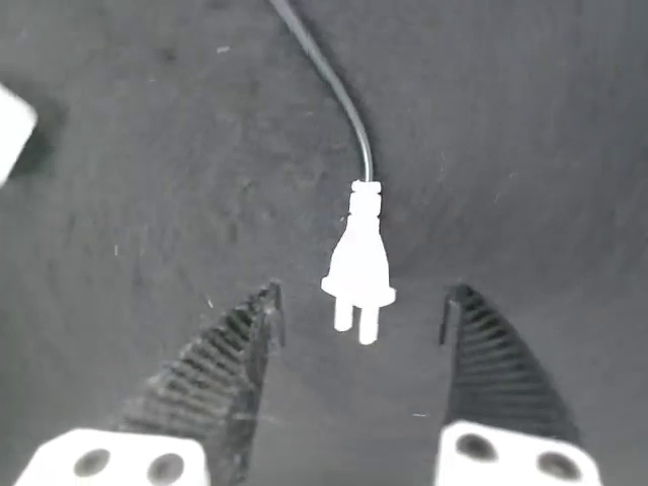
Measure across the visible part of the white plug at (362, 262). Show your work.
True size ≈ 1.9 cm
Edges: (330, 267), (387, 259)
Size in pixels = sqrt((387 - 330)^2 + (267 - 259)^2) = 58 px
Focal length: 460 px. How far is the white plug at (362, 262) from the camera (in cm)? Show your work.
Distance from the camera = focal length * true size / size in pixels = 460 * 1.9 / 58 = 15.1 cm
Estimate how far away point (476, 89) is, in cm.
13.3
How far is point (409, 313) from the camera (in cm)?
16.3
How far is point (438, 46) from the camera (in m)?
0.13
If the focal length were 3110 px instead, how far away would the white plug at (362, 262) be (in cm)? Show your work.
Distance from the camera = focal length * true size / size in pixels = 3110 * 1.9 / 58 = 101.9 cm
